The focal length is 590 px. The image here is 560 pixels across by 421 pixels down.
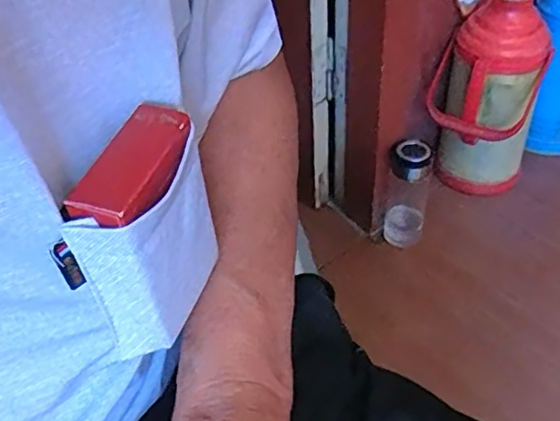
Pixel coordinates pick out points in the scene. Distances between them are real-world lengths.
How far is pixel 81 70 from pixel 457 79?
873 millimetres

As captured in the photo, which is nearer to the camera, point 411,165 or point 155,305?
point 155,305

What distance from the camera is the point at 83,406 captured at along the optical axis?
0.267 meters

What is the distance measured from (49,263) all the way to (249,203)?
5.26 inches

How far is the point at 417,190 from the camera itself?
40.69 inches

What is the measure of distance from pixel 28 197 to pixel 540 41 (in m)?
0.920

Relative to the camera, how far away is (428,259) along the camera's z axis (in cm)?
101.7

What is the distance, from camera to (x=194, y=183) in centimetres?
24.4

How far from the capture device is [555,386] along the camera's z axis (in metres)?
0.841

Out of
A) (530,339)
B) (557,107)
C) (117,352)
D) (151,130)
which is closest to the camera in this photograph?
(151,130)

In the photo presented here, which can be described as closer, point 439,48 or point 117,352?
point 117,352

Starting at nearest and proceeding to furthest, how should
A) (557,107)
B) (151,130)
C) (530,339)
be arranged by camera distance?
(151,130), (530,339), (557,107)

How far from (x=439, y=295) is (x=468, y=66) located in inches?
14.92

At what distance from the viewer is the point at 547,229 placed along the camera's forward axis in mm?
1050

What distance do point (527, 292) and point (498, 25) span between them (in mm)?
425

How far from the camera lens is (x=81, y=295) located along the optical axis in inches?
9.10

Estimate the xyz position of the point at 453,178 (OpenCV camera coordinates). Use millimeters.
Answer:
(327, -60, 1122)

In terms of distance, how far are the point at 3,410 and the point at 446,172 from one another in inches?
38.95

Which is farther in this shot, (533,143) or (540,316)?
(533,143)

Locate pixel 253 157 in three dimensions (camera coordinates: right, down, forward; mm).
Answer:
(-15, -31, 344)

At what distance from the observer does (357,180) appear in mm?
1020

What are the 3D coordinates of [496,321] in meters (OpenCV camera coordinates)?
(0.335, 0.171, 0.917)

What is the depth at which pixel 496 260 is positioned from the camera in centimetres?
102.3
